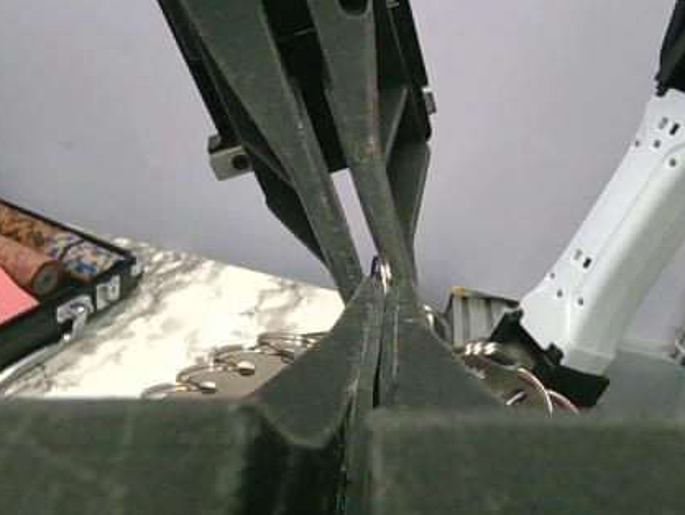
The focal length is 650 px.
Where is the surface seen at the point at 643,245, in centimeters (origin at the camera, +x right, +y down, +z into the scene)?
(20.0, -0.7, 40.9)

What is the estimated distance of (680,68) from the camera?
1.279ft

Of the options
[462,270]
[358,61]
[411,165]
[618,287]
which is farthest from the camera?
[462,270]

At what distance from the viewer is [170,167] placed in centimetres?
77.2

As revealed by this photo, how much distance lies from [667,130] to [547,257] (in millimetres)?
371

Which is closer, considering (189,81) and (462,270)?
(189,81)

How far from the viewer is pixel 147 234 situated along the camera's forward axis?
81.7 centimetres

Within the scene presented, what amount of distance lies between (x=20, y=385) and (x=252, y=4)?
0.463 meters

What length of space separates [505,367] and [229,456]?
17.40 inches

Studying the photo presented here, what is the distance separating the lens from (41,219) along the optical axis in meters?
0.678

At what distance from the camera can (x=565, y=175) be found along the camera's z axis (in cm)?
70.1

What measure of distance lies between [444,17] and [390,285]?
22.42 inches

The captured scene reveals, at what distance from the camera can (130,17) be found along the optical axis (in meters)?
0.702

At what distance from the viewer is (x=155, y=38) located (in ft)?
2.321

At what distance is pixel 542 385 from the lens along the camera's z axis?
432 mm

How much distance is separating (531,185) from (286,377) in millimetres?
666

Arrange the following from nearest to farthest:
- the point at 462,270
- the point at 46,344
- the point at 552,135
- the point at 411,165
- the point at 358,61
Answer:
the point at 358,61, the point at 411,165, the point at 46,344, the point at 552,135, the point at 462,270

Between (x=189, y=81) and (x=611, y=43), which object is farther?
(x=189, y=81)

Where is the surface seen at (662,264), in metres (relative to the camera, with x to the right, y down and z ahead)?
(0.219, 0.005, 0.419)

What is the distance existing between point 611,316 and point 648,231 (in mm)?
65

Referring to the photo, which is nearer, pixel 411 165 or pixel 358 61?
pixel 358 61

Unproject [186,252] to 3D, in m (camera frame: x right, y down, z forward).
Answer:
(-0.190, -0.007, 0.819)

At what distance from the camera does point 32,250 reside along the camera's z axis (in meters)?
0.622
